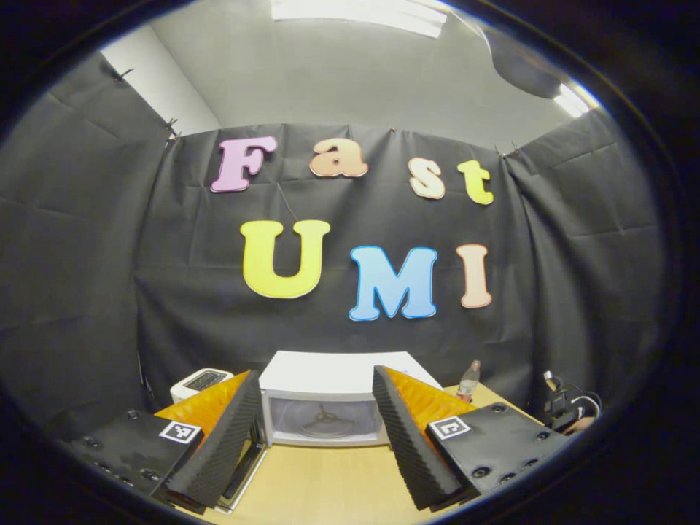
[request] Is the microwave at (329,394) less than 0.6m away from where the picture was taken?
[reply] Yes
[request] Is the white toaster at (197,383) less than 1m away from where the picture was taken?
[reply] Yes
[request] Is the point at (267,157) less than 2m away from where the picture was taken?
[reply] Yes
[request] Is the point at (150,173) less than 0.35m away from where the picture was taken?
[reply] No
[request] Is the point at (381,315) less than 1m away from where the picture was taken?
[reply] Yes
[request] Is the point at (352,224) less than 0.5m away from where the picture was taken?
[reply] No
